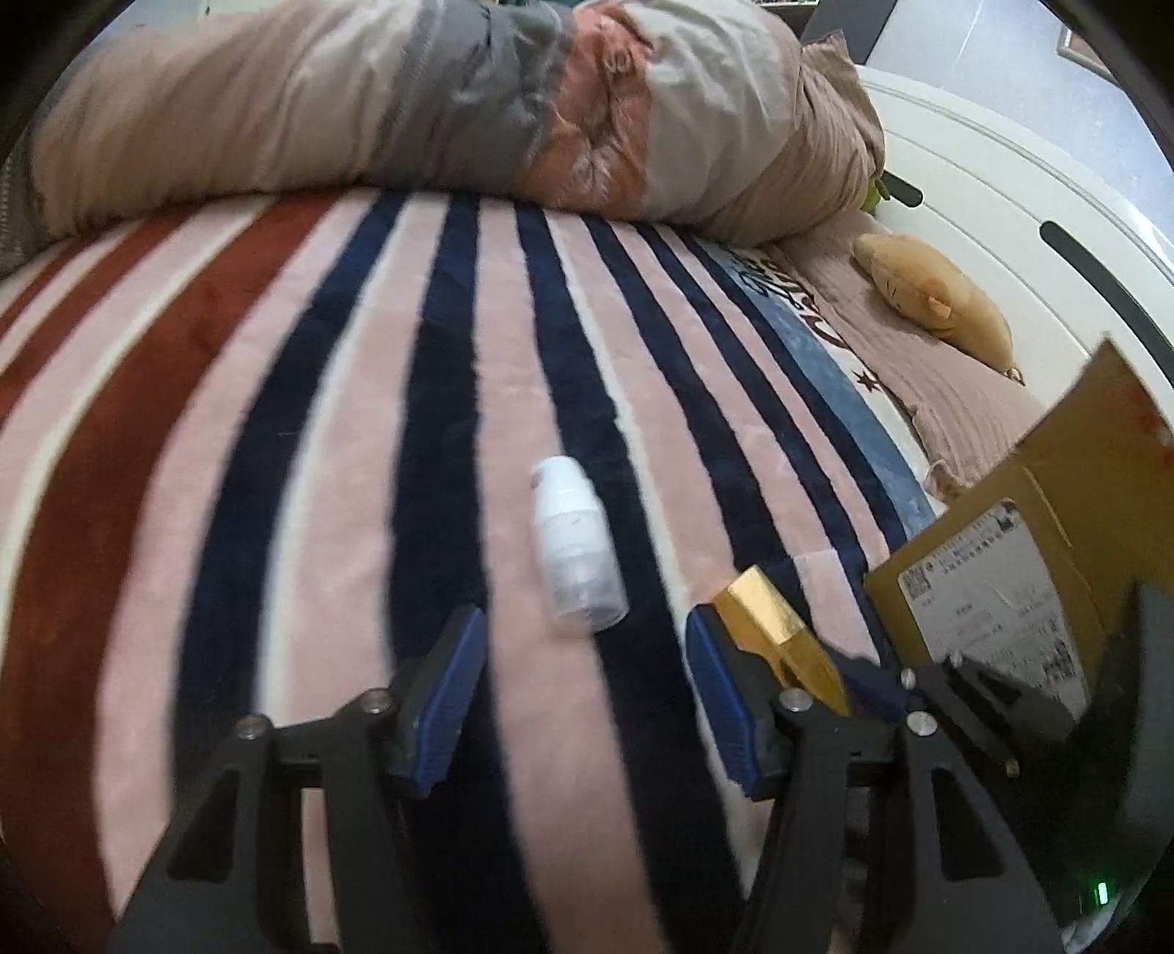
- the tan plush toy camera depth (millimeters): 333
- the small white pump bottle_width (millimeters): 25
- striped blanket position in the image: (294, 441)
